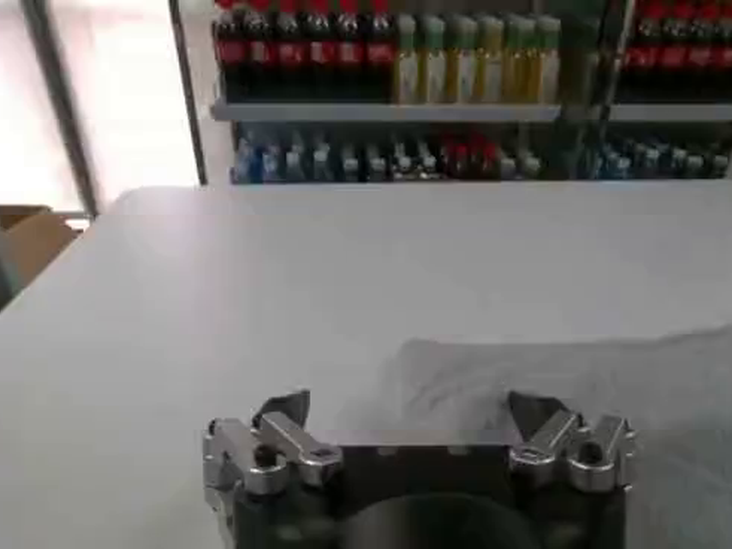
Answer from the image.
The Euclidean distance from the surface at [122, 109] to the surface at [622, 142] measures 169 cm.
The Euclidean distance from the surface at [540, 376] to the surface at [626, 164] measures 127 cm.
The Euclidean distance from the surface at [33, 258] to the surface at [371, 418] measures 181 cm.
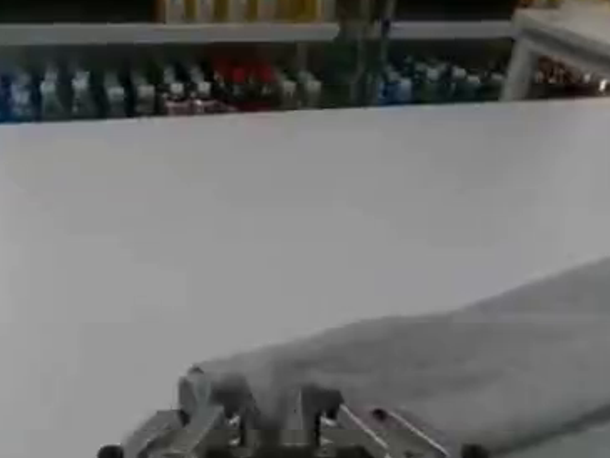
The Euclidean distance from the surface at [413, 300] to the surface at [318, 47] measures 128 cm.
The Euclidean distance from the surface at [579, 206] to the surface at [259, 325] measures 33 cm.
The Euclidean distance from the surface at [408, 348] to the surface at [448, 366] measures 2 cm.
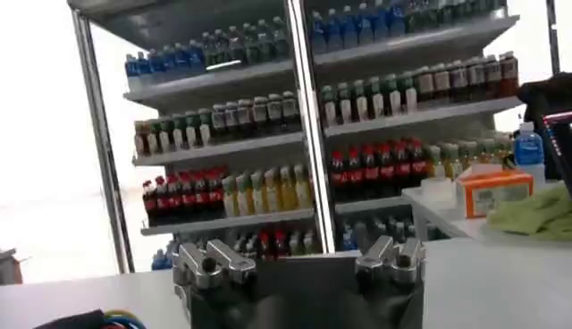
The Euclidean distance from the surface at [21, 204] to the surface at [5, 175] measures 26 cm.
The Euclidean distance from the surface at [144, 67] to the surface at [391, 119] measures 126 cm.
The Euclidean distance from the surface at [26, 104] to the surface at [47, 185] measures 64 cm.
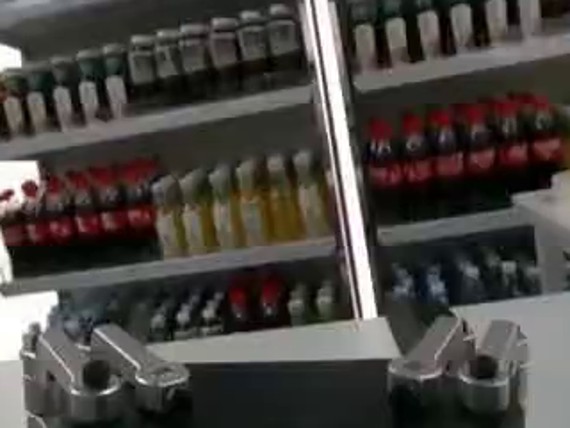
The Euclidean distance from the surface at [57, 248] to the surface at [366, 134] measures 84 cm.
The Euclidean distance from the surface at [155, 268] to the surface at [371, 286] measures 52 cm.
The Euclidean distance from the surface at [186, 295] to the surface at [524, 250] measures 88 cm.
